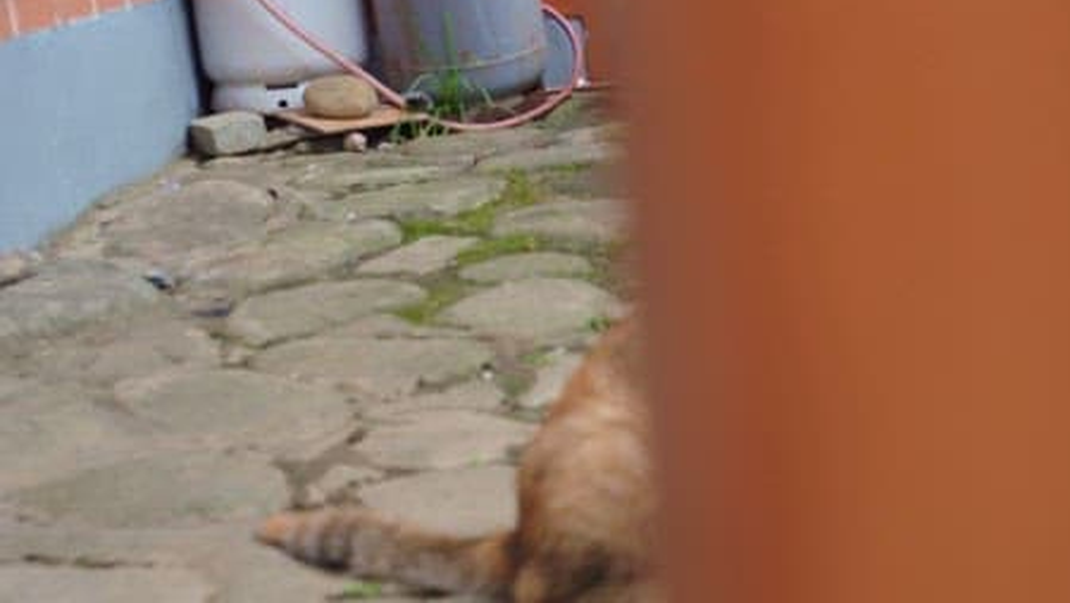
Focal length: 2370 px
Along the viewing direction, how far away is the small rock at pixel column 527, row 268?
133.9 in.
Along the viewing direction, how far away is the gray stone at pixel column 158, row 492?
99.6 in.
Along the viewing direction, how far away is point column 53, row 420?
108.8 in.
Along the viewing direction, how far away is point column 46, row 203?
146.1 in.
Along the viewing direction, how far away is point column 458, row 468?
101.0 in.
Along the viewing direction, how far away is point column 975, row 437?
50.8 in.
